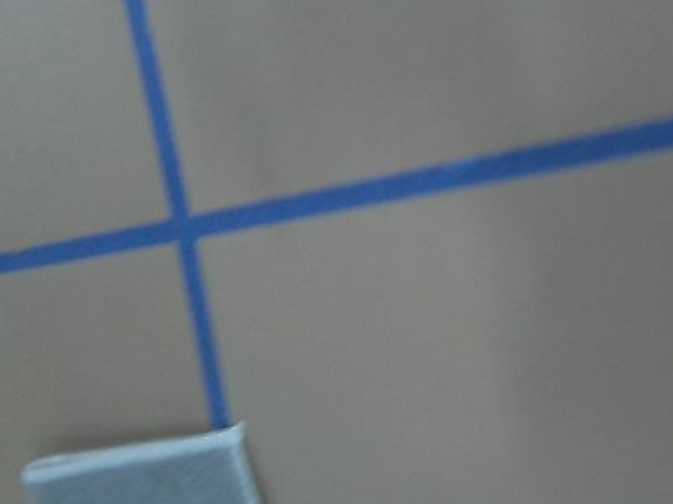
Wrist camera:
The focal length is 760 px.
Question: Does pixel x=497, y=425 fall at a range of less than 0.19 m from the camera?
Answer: No

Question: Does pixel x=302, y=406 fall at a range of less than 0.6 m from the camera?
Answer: Yes

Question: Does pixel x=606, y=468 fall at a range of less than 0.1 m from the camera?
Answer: No

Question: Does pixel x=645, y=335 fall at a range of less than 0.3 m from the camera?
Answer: Yes

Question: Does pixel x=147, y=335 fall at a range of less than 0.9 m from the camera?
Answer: Yes

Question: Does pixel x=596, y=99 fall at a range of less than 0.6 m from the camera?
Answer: Yes

